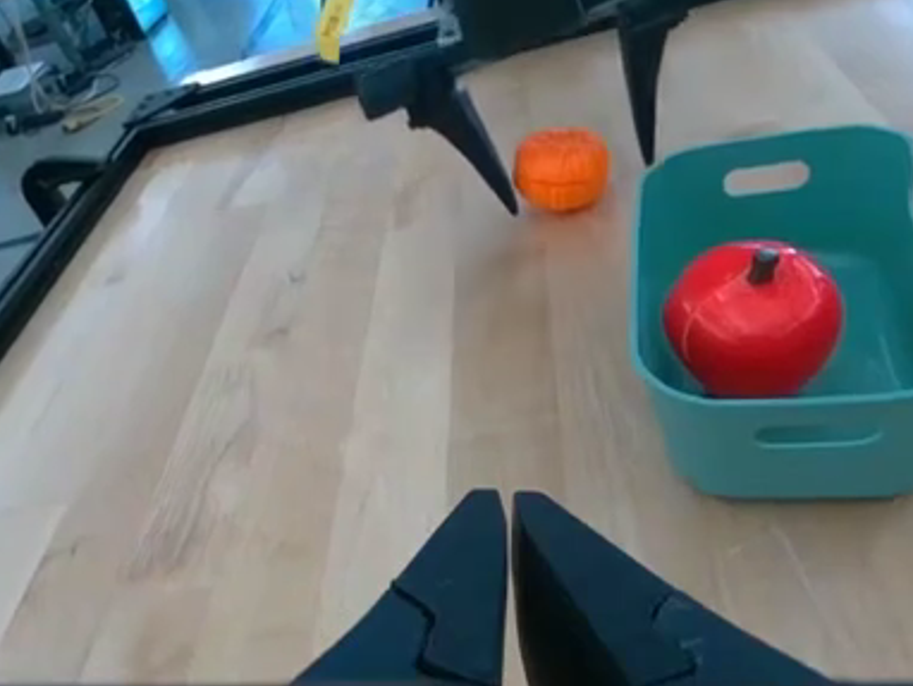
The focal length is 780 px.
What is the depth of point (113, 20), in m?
3.709
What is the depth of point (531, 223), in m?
0.420
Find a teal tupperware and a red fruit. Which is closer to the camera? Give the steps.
Teal tupperware: pixel (852, 221), depth ~ 31.7 cm
Red fruit: pixel (751, 307), depth ~ 25.2 cm
Comparison: 25.2 < 31.7
Closer to the camera: red fruit
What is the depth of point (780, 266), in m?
0.259
